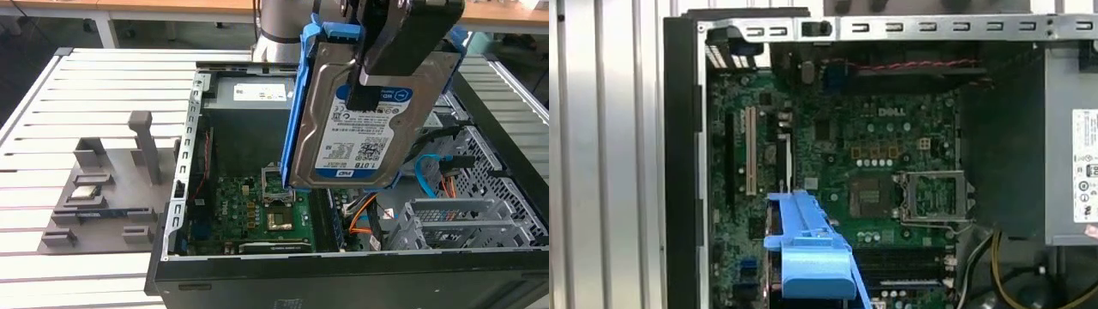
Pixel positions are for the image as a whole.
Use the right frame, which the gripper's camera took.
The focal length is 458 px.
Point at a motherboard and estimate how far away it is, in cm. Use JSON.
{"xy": [870, 163], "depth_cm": 44.7}
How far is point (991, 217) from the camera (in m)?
0.391
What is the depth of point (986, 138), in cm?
40.3
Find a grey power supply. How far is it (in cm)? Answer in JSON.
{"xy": [1089, 153], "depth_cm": 31.0}
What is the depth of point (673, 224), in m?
0.298
